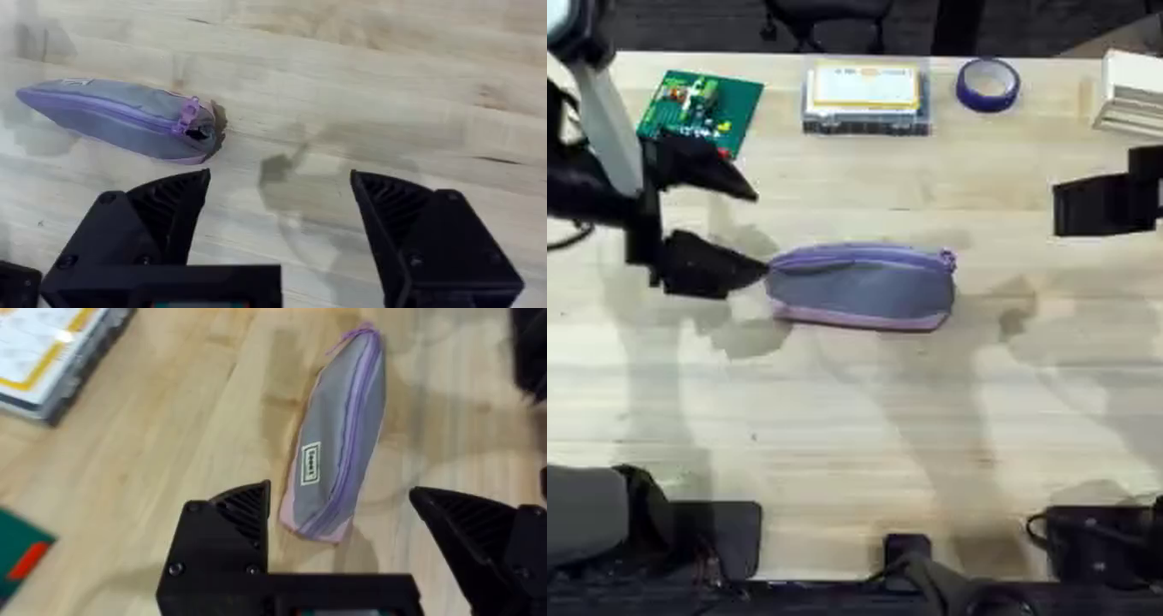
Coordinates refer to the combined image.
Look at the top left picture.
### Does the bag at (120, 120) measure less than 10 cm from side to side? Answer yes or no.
yes

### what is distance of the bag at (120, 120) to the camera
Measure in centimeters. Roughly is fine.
33

